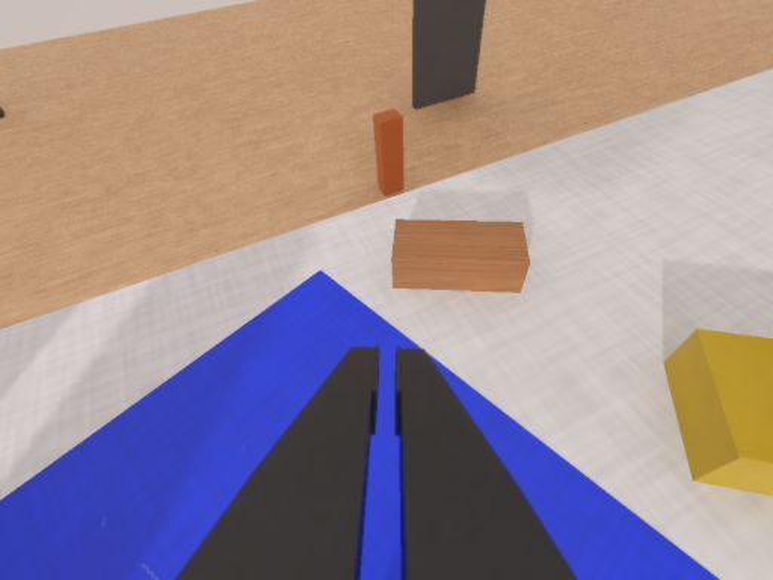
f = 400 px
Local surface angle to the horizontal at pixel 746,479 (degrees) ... 90
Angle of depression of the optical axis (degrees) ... 51
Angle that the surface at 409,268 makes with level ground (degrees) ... 90
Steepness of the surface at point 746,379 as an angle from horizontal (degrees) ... 0
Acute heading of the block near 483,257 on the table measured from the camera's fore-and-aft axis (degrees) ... 82
